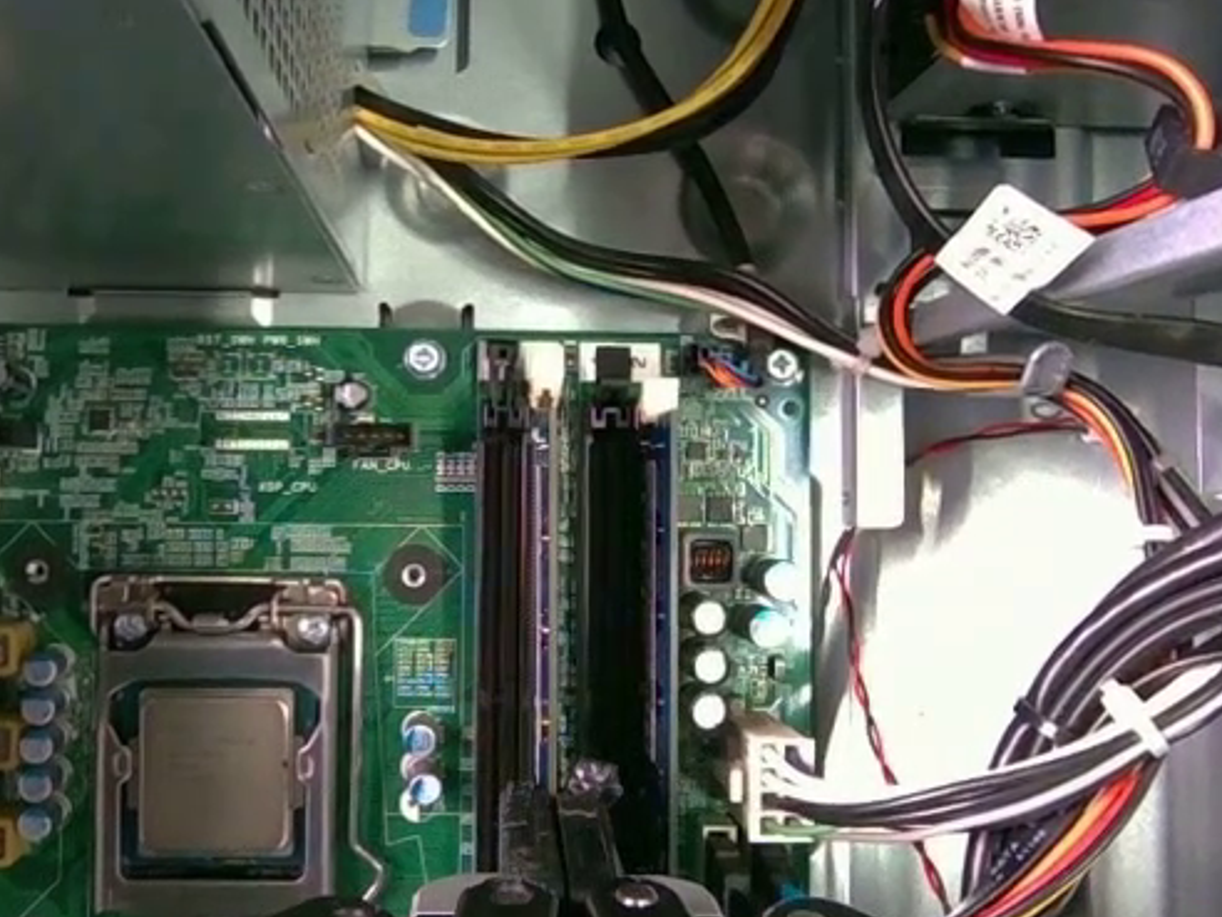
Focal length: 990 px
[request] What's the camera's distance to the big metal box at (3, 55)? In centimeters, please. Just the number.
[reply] 9.1
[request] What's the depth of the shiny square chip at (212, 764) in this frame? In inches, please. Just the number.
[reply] 7.4
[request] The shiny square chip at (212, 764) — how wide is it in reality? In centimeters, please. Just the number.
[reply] 2.9
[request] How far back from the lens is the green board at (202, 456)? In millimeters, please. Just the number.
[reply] 197
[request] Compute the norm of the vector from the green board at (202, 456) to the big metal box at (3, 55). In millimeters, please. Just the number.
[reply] 114
